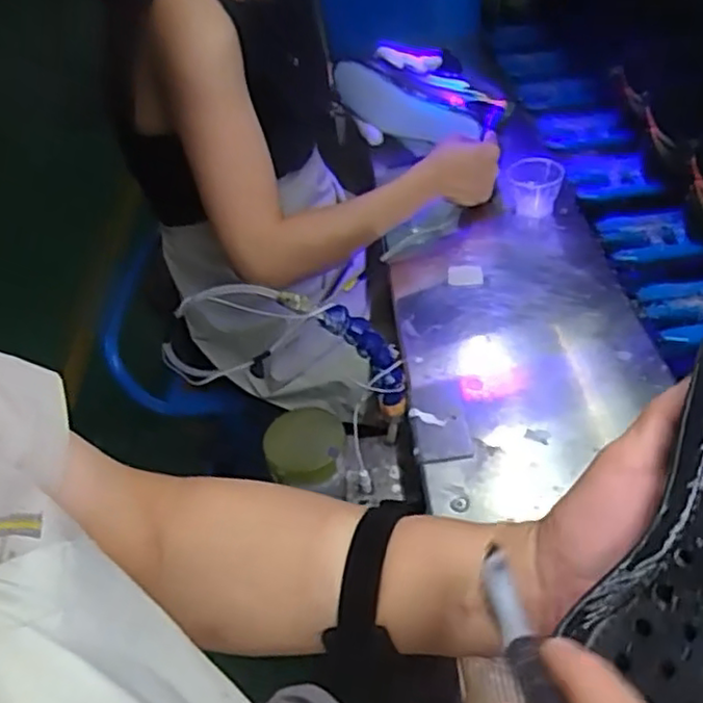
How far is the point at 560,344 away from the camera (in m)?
0.683

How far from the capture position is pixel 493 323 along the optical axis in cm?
71.9

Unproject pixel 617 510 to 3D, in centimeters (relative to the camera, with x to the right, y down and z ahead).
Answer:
(11.9, 7.1, 30.4)

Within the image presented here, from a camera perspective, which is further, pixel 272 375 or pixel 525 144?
pixel 525 144

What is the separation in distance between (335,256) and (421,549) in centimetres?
50.0

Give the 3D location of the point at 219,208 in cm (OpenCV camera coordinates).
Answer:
(-14.7, -16.0, 77.5)

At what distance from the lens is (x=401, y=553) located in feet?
1.151

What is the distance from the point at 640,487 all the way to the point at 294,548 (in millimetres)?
177

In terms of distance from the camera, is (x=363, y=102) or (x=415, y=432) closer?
(x=415, y=432)

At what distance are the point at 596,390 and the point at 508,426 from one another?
0.306 feet

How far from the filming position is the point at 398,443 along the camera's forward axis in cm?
68.2

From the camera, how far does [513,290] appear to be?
75.0 cm

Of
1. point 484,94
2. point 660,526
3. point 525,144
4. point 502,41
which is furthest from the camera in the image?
point 502,41

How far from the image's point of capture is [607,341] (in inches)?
26.41

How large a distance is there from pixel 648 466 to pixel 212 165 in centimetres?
59.2

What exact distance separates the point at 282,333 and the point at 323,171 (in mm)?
265

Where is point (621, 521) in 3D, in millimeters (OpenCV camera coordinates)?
(120, 76, 301)

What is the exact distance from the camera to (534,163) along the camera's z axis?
33.47 inches

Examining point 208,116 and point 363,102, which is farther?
point 363,102

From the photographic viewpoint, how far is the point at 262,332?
0.911 meters

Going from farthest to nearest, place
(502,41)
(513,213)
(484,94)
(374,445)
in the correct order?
1. (502,41)
2. (484,94)
3. (513,213)
4. (374,445)

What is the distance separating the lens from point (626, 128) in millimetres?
1022

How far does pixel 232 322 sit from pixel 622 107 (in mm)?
670
